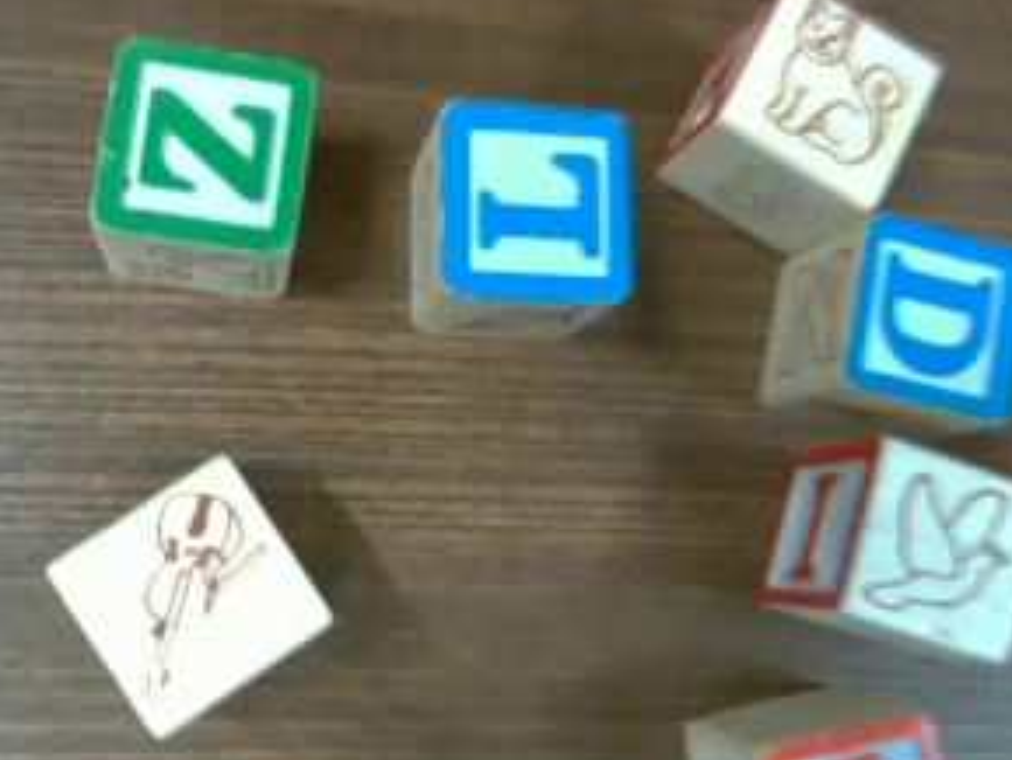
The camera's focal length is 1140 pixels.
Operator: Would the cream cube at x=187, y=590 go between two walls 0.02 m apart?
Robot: No
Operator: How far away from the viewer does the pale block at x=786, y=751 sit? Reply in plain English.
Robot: Approximately 0.172 m.
